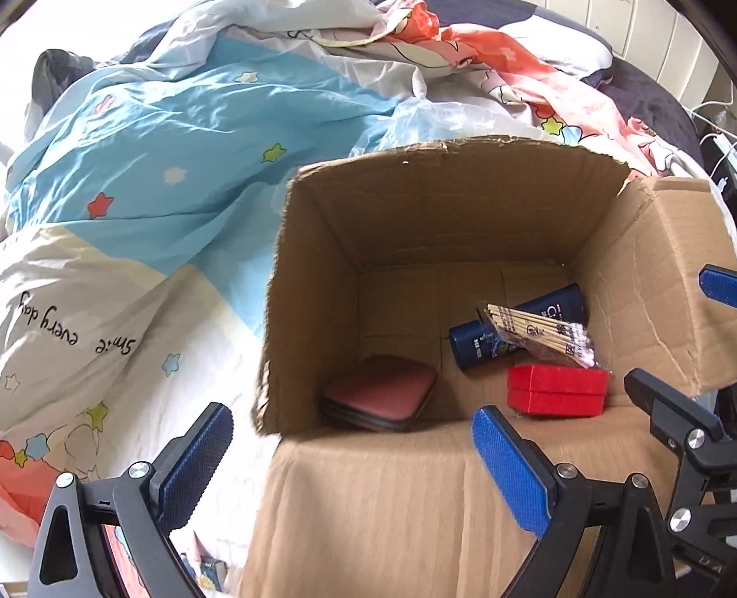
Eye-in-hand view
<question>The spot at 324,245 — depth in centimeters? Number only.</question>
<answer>22</answer>
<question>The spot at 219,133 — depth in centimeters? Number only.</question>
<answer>28</answer>
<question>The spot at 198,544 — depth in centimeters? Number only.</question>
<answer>24</answer>
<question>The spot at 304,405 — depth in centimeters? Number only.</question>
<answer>16</answer>
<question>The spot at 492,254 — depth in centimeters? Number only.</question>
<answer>28</answer>
